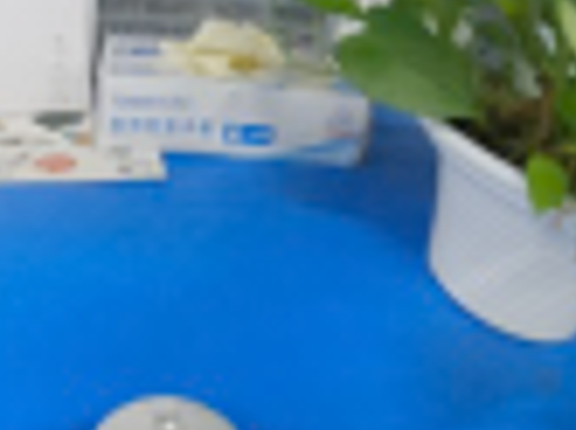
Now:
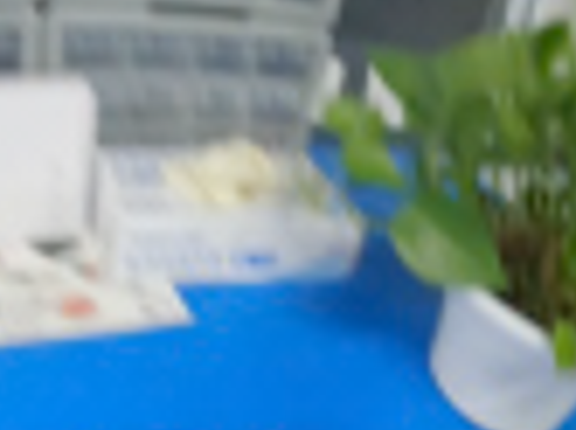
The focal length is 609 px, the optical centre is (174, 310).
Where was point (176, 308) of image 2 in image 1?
[157, 172]
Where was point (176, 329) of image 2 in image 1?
[155, 191]
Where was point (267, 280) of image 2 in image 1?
[261, 157]
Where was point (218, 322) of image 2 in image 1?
[206, 193]
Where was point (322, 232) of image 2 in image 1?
[321, 109]
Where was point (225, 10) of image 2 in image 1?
out of view
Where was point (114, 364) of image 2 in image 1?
[75, 209]
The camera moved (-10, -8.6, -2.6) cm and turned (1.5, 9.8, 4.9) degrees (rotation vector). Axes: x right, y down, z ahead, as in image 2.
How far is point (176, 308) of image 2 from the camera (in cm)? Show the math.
Same point in image 1: (157, 172)
Lens distortion: small
Corrected for the turn = (157, 172) rotated by (-1.5, -9.8, -4.9) degrees = (40, 192)
Disparity in x = 40 - 176 = -136 px
Pixels from centre = 40 - 174 = -134 px
Depth = (focal length * move right - pixels from centre * move ahead) / disparity = (609 * (-10) - (-134) * (-2.6)) / (-136) = (-6090 - 348.4) / (-136) = -6438.4 / (-136) = 47.3 cm
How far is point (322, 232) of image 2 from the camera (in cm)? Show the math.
Same point in image 1: (321, 109)
Lens distortion: too large to triangulate
Depth ~ 50.6 cm
